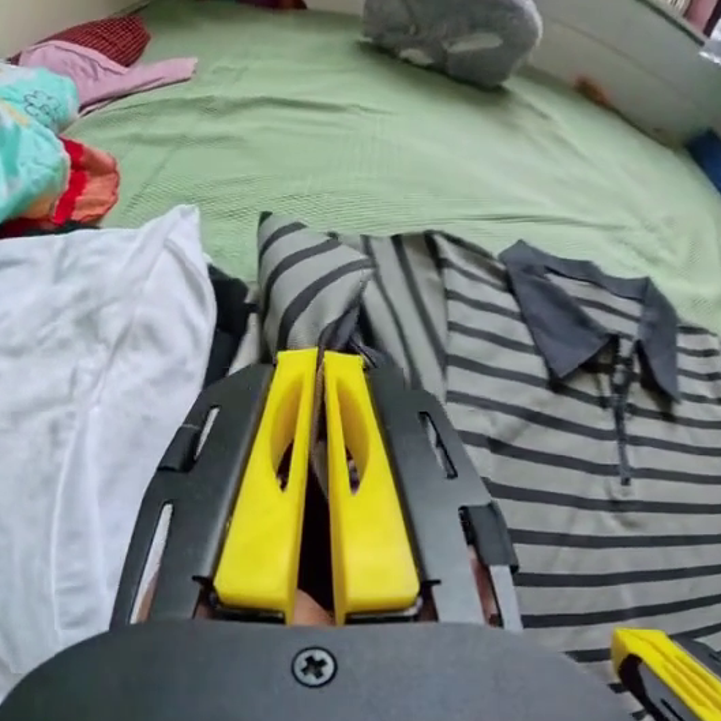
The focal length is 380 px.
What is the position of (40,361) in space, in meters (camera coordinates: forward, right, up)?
(0.180, -0.194, 0.001)

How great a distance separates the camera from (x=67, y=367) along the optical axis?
0.18 meters

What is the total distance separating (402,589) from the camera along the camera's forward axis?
0.205 feet

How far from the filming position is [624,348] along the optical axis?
15.28 inches

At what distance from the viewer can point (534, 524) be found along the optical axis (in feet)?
0.97

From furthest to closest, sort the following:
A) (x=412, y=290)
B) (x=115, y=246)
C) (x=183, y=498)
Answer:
(x=412, y=290)
(x=115, y=246)
(x=183, y=498)

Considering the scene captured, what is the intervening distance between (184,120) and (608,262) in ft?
2.27

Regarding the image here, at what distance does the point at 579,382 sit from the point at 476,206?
26.6cm

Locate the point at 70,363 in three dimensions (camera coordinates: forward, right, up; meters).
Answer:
(0.178, -0.165, 0.000)

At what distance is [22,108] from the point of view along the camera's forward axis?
0.27 metres

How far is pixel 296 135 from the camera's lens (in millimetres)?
507

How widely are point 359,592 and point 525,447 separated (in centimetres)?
30.6

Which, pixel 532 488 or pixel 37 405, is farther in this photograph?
pixel 532 488

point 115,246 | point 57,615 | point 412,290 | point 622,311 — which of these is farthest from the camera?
point 622,311

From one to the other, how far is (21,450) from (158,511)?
0.17m

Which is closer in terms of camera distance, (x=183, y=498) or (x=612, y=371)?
(x=183, y=498)

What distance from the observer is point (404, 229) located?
42.6 cm

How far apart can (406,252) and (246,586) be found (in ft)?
1.25

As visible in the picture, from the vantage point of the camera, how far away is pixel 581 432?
0.35 metres

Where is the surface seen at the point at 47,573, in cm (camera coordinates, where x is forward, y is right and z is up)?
(12.4, -14.8, -10.2)

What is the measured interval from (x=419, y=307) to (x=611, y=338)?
22.4cm

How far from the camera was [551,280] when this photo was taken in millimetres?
416

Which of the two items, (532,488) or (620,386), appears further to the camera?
(620,386)
